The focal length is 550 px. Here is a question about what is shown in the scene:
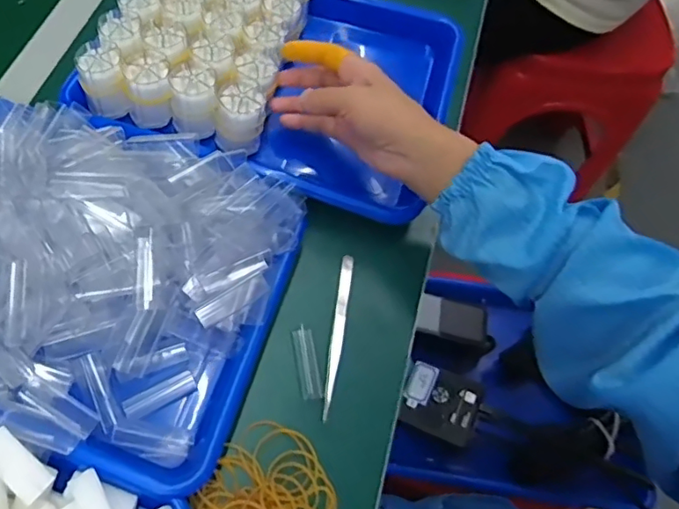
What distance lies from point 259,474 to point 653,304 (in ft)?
0.893

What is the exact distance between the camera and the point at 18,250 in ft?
1.163

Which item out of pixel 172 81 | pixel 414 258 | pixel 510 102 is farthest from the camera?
pixel 510 102

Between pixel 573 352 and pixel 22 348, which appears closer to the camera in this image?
pixel 22 348

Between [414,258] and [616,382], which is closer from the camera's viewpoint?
[616,382]

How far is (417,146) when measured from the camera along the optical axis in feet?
1.377

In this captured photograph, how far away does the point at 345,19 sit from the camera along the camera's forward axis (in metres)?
0.598

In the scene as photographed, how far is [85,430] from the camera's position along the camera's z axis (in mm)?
353

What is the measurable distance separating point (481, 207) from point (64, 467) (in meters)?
0.335

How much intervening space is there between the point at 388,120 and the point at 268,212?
4.45 inches

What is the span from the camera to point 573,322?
1.358ft

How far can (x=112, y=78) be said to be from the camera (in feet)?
1.429

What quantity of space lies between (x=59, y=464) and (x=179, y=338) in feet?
0.384

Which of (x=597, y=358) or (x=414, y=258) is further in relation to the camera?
(x=414, y=258)

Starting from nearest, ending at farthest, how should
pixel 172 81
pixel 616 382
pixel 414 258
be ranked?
pixel 616 382
pixel 172 81
pixel 414 258

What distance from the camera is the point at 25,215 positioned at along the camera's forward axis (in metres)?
0.358

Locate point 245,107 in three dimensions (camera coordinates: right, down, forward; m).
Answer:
(-0.077, -0.120, 0.441)

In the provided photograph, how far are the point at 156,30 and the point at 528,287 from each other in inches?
14.27

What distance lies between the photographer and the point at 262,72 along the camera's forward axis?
46.5 centimetres

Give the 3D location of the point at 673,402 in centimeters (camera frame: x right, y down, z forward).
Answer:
(18.2, 8.3, 35.6)

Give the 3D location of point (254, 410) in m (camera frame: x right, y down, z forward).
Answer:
(-0.066, 0.118, 0.414)

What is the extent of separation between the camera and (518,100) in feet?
3.865

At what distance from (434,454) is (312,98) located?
0.448 m
